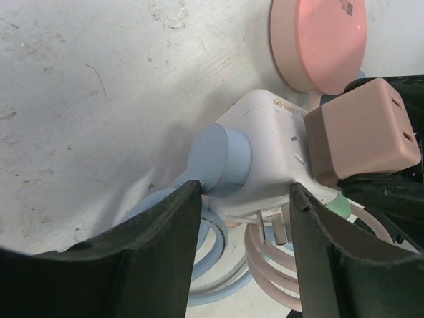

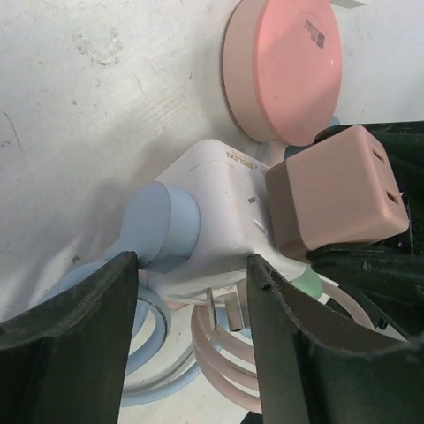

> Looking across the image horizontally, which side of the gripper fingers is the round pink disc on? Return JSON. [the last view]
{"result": "right"}
